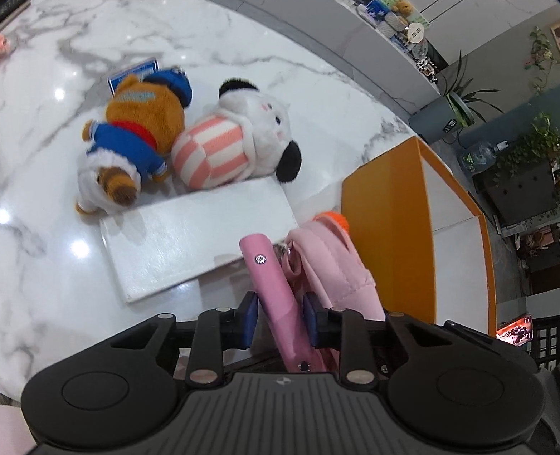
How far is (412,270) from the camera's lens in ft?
0.610

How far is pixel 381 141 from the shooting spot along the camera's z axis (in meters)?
0.415

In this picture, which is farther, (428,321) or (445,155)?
(445,155)

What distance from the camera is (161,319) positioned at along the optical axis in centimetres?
8.5

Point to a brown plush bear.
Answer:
(135, 139)

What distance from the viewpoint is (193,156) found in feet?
0.539

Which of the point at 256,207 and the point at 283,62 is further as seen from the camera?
the point at 283,62

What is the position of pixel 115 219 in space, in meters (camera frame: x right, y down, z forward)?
(-0.106, -0.006, 0.146)

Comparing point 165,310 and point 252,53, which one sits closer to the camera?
point 165,310

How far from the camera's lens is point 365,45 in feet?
4.001

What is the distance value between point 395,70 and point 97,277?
176.1 centimetres

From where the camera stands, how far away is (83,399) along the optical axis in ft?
0.131

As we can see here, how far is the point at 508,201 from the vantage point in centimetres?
208.6

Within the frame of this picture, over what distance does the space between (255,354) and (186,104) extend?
8.17 inches

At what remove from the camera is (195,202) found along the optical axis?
179 millimetres

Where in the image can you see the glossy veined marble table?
(49, 246)

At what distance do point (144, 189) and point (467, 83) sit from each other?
224.9 centimetres

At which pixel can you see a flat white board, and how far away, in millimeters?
[182, 243], 167 millimeters

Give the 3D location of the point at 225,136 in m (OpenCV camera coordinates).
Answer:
(-0.038, -0.063, 0.172)

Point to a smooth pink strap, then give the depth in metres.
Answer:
(271, 282), 0.134 metres

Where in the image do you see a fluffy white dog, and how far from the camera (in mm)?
(253,136), 186 mm

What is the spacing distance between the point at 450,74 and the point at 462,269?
190.1 cm
